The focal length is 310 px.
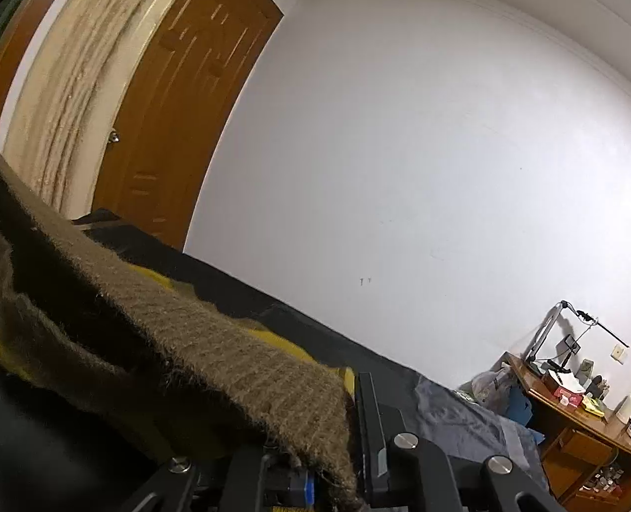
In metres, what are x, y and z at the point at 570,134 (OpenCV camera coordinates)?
(1.423, -0.781, 1.221)

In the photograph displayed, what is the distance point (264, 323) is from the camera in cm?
53.7

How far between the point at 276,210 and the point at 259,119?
59.7cm

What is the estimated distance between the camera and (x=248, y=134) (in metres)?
1.783

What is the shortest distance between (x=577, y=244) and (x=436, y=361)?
3.605 ft

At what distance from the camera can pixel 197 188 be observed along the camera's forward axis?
186.5cm

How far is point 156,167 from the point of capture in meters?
1.478

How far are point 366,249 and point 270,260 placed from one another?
566 millimetres

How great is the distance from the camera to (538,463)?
355mm

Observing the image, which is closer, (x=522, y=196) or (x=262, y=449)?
(x=262, y=449)

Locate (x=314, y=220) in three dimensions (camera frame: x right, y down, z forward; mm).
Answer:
(-7, -198, 1719)

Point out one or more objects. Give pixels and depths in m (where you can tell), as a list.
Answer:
- yellow striped sweater [217, 348]
- black-covered table [38, 472]
- wooden sideboard [598, 442]
- white wall [435, 175]: 1.507 m

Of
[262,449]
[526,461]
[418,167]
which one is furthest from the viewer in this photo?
[418,167]

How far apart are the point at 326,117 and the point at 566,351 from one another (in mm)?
1942

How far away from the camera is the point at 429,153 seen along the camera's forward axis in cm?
150.3

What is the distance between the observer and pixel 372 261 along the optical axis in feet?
5.414

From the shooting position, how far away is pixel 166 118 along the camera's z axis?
1.376 metres

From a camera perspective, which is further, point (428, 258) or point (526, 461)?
point (428, 258)
